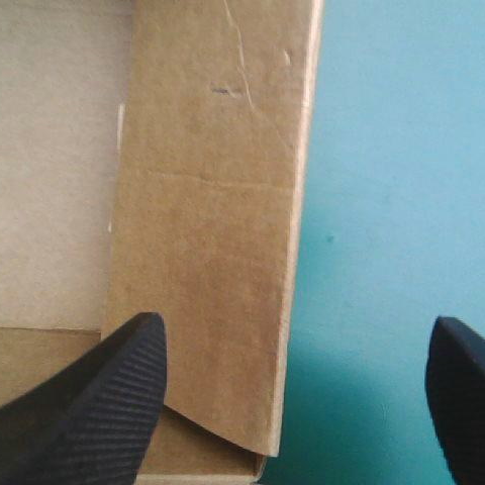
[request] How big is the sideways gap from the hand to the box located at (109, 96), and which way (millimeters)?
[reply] Looks like 94mm left.
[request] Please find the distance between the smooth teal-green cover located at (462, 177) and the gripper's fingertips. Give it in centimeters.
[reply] It's 17.9cm.
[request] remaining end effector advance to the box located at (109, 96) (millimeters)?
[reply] About 155mm.
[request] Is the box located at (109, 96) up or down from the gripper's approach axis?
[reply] Move the gripper up.
